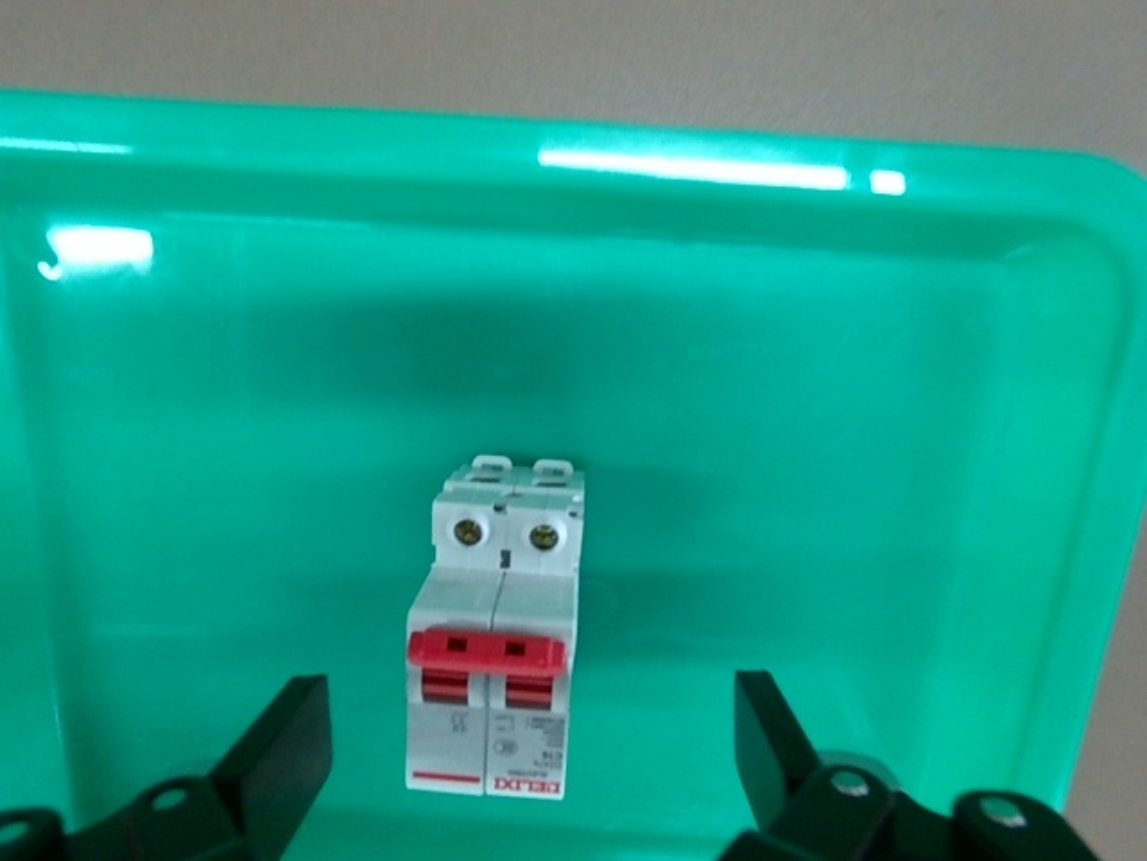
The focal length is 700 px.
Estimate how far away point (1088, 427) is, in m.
0.173
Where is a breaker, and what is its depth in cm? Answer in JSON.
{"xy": [497, 628], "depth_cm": 14.6}
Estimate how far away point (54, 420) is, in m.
0.203
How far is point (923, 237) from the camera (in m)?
0.176
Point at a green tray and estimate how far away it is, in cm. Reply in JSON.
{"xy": [217, 359], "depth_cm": 19.7}
